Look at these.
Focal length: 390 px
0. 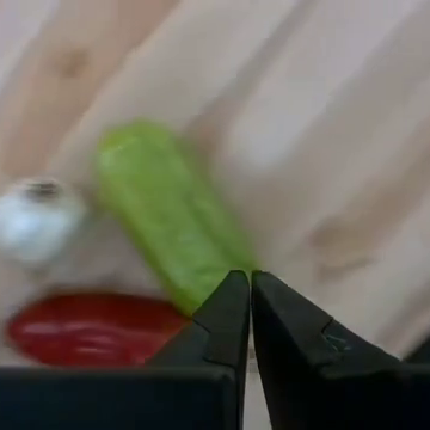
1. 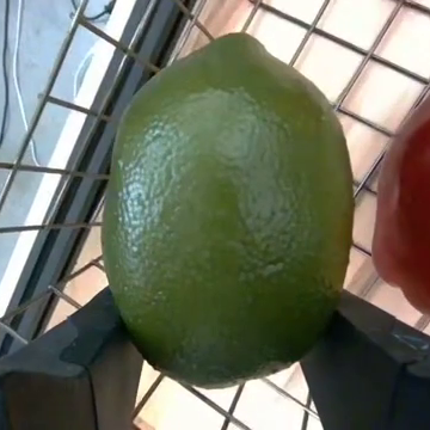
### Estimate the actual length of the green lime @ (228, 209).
3 inches

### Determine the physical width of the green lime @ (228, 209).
2 inches

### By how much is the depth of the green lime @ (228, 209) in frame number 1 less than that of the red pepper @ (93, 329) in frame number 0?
5 inches

